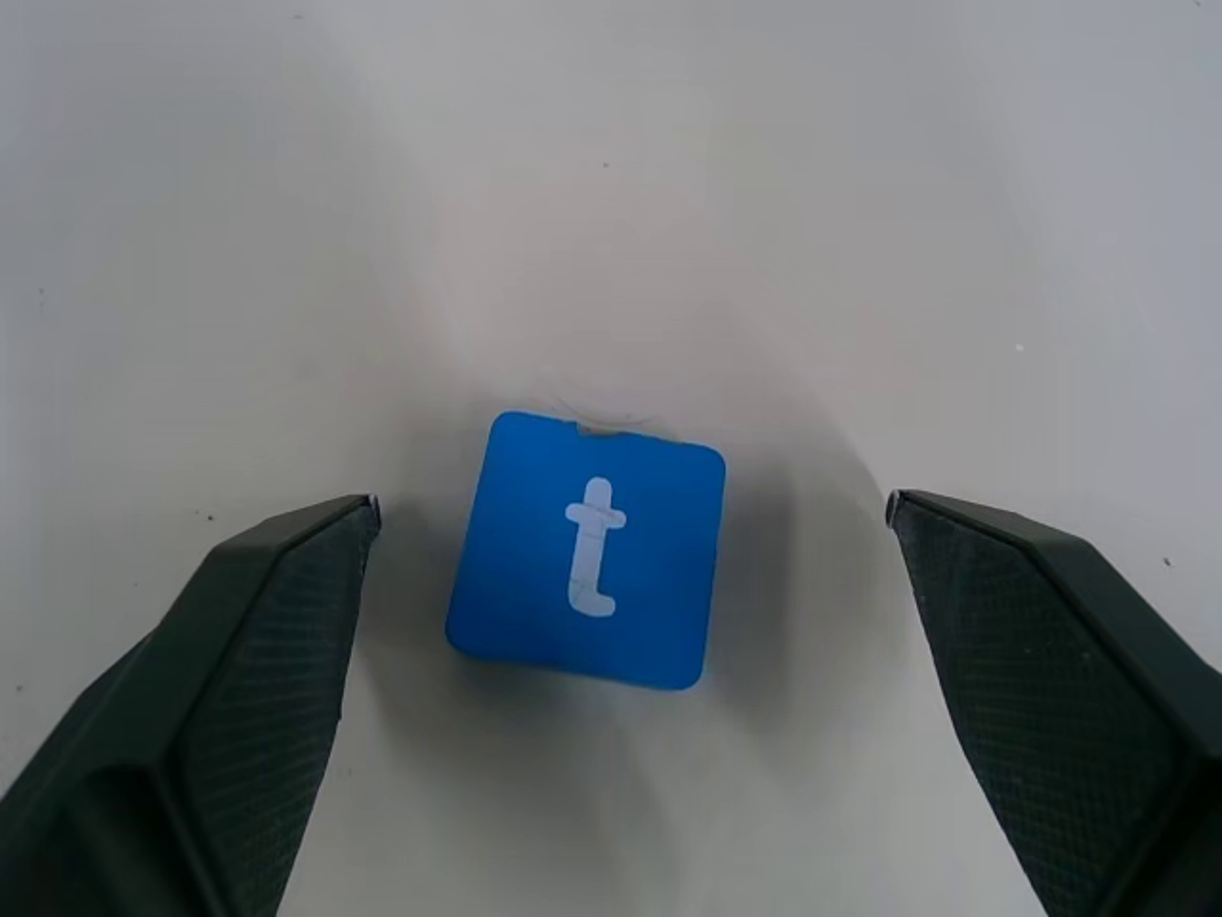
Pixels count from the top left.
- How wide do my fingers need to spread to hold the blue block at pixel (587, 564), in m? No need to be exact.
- Approximately 0.03 m
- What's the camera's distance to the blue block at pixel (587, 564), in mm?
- Approximately 94 mm
